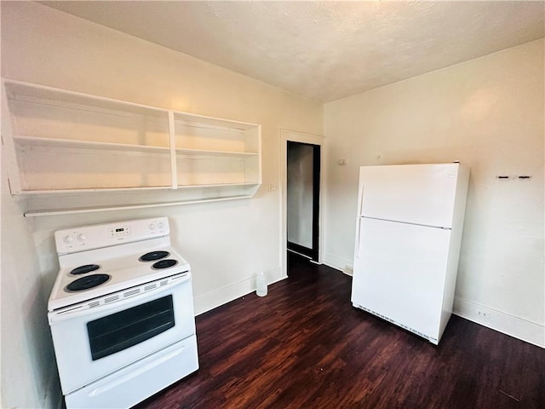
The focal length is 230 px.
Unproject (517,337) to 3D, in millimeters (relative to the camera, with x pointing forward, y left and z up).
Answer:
(2121, -2277, -1239)

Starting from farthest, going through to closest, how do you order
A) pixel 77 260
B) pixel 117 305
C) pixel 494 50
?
pixel 494 50, pixel 77 260, pixel 117 305

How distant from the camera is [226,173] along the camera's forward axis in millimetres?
2535

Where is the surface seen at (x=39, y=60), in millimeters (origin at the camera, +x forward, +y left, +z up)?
(1528, 1561, 967)

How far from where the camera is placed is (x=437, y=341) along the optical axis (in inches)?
79.0

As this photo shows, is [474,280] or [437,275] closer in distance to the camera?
[437,275]

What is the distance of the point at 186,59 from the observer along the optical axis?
7.06 ft

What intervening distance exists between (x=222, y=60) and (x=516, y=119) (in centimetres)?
276

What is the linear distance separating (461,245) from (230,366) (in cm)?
254

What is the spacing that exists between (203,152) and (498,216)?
2.88 m

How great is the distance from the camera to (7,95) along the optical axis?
1395 millimetres

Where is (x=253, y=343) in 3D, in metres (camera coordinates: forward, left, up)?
(2.06, 0.17, -1.26)

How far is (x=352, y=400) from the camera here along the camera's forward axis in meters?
1.55

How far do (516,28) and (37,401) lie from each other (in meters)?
4.04

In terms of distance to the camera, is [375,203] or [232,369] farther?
[375,203]

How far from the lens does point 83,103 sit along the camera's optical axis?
164 cm

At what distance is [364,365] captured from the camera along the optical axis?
6.01 feet

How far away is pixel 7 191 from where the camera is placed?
4.11 feet

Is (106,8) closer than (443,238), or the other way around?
(106,8)

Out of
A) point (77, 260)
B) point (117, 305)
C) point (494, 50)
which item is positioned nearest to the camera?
point (117, 305)

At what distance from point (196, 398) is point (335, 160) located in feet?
10.4

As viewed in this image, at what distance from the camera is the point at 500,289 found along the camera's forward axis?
222 cm

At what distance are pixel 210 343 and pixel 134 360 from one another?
72 centimetres
